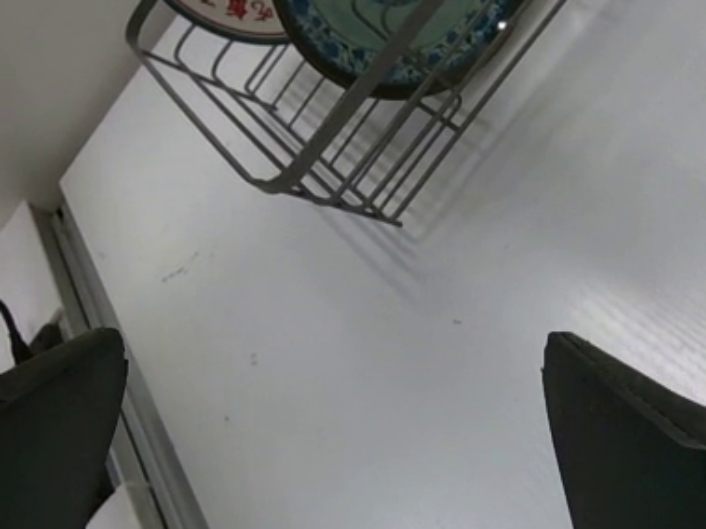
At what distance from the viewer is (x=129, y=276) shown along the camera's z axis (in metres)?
0.589

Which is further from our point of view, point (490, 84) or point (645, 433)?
point (490, 84)

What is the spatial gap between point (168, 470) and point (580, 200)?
30.6cm

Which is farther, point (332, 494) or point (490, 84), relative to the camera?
point (490, 84)

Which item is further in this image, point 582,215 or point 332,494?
point 332,494

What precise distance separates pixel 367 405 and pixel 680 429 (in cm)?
30.4

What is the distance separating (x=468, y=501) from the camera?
33.3cm

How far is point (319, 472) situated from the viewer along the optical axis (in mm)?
394

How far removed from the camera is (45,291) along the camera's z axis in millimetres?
658

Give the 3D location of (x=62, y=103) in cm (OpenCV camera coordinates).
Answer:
(-28.8, -16.0, 72.2)

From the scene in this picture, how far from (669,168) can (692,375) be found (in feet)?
0.315

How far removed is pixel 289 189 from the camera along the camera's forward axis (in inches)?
13.03

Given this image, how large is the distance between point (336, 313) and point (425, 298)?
0.063 m

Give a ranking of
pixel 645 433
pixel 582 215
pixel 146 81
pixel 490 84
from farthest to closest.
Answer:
pixel 146 81 → pixel 490 84 → pixel 582 215 → pixel 645 433

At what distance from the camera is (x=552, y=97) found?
0.385 metres

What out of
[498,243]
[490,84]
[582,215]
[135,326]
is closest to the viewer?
[582,215]

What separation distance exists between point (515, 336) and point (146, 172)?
40.2 centimetres

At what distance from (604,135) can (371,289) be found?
150 millimetres

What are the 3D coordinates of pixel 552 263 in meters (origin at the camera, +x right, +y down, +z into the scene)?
(0.095, -0.001, 0.349)

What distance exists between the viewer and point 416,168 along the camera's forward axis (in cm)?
43.0

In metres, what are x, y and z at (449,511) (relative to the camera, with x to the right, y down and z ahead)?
(0.044, 0.113, 0.337)

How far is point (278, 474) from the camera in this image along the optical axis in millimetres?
413

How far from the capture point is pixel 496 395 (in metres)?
0.343
